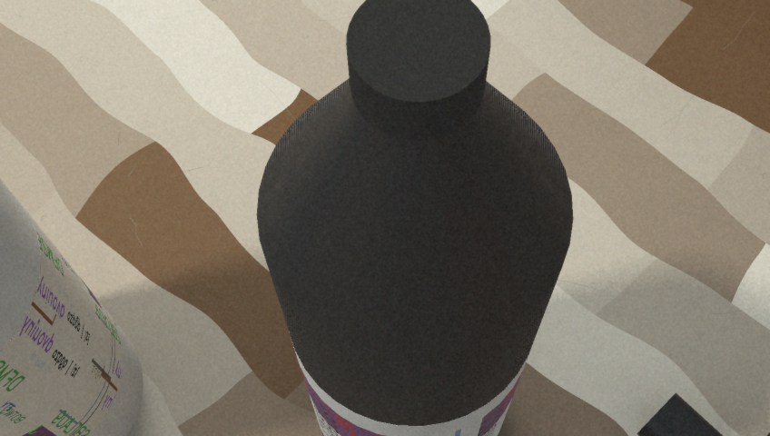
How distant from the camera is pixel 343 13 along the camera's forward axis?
0.589 meters

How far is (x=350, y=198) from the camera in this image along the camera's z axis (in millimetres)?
235

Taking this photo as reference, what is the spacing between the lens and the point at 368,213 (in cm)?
23.4

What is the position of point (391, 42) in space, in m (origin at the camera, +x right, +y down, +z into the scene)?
(0.001, -0.036, 0.206)

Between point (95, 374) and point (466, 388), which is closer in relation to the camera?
point (466, 388)

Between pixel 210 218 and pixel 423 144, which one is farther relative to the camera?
pixel 210 218

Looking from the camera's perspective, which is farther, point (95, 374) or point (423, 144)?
point (95, 374)

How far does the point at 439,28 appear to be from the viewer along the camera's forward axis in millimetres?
208

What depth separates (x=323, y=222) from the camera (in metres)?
0.245

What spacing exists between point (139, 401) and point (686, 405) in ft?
0.862

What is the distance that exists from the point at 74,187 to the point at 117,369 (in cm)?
13.4

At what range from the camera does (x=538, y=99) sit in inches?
22.13

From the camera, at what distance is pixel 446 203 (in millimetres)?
231

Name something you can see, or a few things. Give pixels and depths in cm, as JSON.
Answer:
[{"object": "bottle", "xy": [414, 230], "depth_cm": 23.4}]

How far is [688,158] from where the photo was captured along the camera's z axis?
0.545 m

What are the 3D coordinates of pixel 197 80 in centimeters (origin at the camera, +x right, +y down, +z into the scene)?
(-10.7, -7.9, 57.1)

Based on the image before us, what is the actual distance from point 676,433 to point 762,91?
21.5 centimetres

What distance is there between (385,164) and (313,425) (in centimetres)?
28.7
